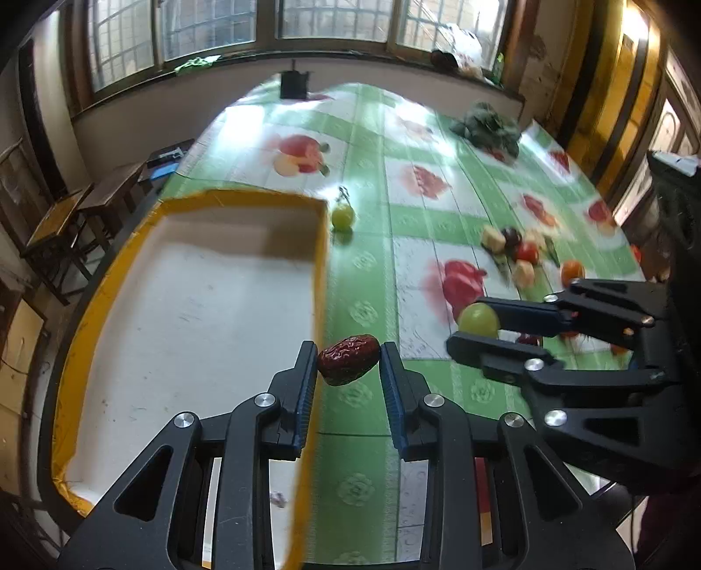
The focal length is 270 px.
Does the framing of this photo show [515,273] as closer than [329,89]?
Yes

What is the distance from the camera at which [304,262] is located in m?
0.244

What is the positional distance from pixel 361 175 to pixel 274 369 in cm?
27.9

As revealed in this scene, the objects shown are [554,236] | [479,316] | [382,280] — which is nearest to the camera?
[479,316]

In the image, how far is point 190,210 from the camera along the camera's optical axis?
24.1 cm

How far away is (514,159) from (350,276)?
1.825 ft

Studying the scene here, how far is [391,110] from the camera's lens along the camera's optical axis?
0.474m

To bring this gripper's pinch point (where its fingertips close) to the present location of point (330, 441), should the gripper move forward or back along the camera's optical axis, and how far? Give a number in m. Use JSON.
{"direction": "forward", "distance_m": 0.026}

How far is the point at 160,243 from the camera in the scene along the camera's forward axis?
0.765 ft

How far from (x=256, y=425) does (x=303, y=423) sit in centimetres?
1.5

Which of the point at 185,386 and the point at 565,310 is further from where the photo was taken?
the point at 185,386

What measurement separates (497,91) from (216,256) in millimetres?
1572

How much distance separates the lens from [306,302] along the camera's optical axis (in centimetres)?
21.9

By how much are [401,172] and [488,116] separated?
344 mm

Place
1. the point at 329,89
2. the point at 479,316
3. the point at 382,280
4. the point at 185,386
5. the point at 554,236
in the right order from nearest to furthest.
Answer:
the point at 479,316
the point at 185,386
the point at 382,280
the point at 554,236
the point at 329,89

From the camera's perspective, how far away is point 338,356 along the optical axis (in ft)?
0.364

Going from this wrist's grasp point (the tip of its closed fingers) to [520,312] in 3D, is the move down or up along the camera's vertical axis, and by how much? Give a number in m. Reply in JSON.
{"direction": "up", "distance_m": 0.021}

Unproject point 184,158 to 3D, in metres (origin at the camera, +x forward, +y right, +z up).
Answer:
(0.287, -0.220, 0.174)

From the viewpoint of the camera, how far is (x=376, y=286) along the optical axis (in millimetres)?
238

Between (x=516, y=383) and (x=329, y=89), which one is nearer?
(x=516, y=383)

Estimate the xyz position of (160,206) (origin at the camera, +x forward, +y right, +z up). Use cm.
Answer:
(22.6, -19.7, 8.5)

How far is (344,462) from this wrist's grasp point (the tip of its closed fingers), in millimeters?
81

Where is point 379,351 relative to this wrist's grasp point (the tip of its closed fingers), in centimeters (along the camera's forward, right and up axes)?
(-1.2, 1.5, 0.6)

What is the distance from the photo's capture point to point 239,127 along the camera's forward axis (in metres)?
0.337

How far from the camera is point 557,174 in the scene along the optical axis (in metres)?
0.455

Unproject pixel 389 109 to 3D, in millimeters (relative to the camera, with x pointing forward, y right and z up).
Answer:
(475, 90, 372)

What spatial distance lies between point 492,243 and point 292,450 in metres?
0.291
